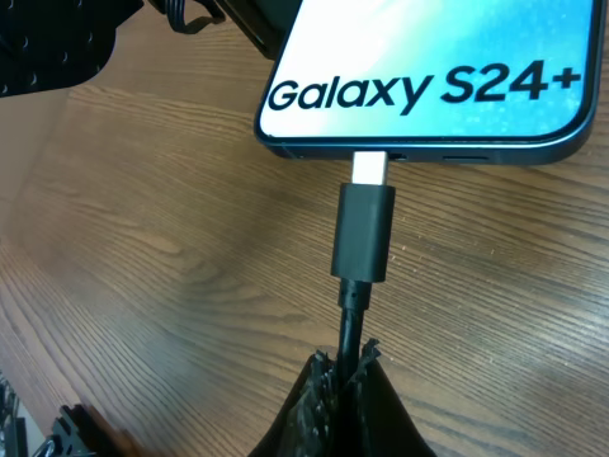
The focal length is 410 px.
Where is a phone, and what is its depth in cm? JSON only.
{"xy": [424, 80], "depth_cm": 8.7}
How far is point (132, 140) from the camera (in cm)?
56.0
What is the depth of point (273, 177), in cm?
40.2
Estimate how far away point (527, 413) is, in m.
0.242
